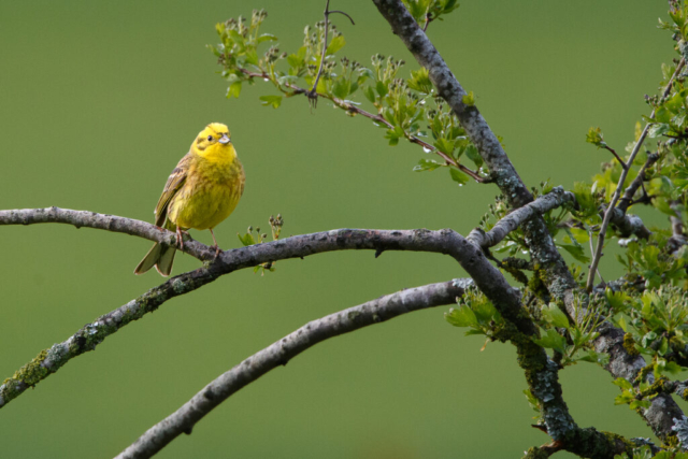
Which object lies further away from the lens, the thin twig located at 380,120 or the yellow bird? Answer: the yellow bird
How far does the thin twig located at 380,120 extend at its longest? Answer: around 216mm
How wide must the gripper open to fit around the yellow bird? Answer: around 65mm
